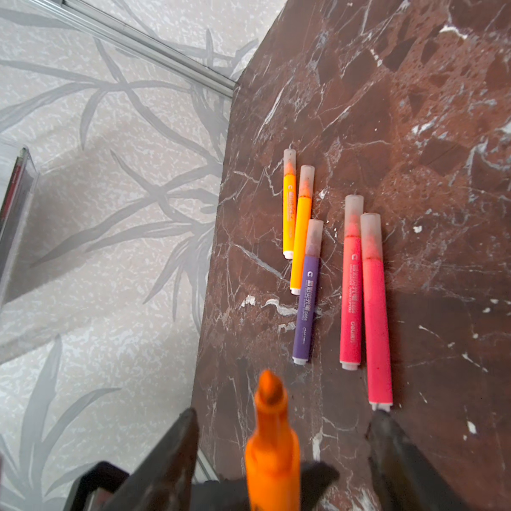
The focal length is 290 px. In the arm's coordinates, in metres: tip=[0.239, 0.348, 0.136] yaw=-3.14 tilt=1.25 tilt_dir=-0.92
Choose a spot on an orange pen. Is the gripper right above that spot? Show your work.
Orange pen: at (271, 442)
Going straight down, the gripper lands at: (481, 407)
Offset right in the image ≈ 0.004 m
Offset up in the image ≈ -0.004 m
Image right, in the arm's axes = (cos(yaw), sin(yaw)) = (cos(-3.14), sin(-3.14)) = (-1.000, -0.002)
Image up, in the arm's axes = (-sin(yaw), cos(yaw)) = (0.002, -1.000)
Move = offset right × image right + offset up × image up = 0.004 × (-1.000, -0.002) + (-0.004) × (0.002, -1.000) = (-0.004, 0.004) m
Goal = tip + move = (0.239, 0.348) + (-0.004, 0.004) = (0.235, 0.352) m
Distance to move = √((-0.004)² + 0.004²) = 0.006 m
Lined up (within 0.02 m)? 0.006 < 0.02, so yes
